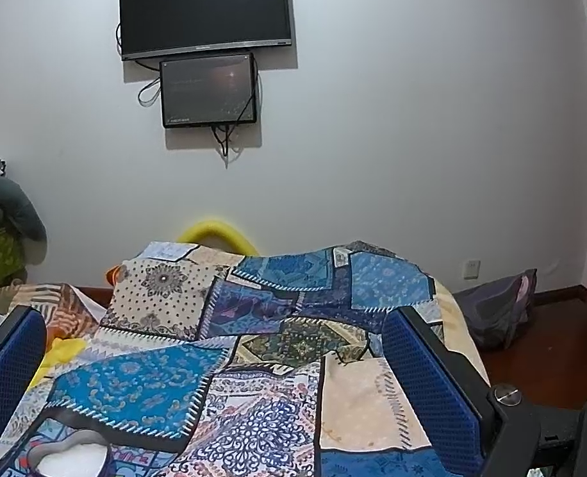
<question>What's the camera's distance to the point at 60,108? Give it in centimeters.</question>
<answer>About 155 centimeters.</answer>
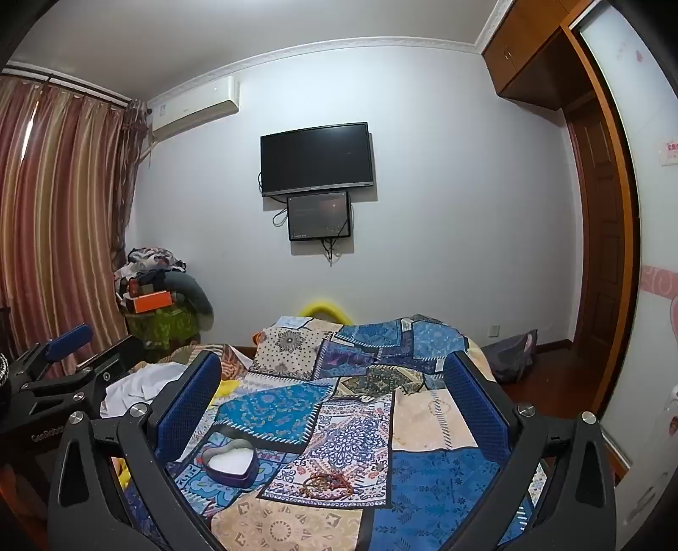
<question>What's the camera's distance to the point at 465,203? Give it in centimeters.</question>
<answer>About 152 centimeters.</answer>
